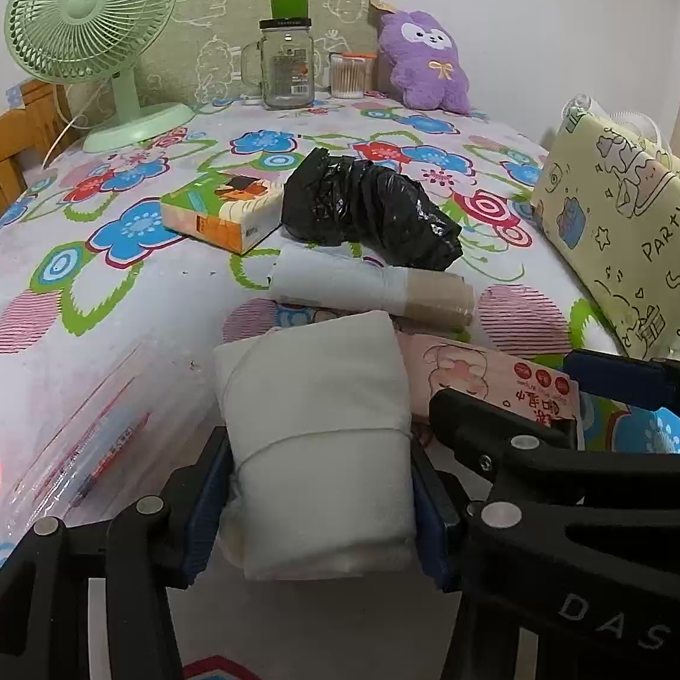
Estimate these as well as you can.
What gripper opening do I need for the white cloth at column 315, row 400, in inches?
I'd estimate 1.9 in.

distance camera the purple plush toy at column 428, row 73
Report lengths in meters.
I'd estimate 0.426 m.

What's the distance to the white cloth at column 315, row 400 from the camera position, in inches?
That's 4.0 in.

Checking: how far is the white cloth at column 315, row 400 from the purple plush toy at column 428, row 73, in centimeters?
My estimate is 56.4 cm.

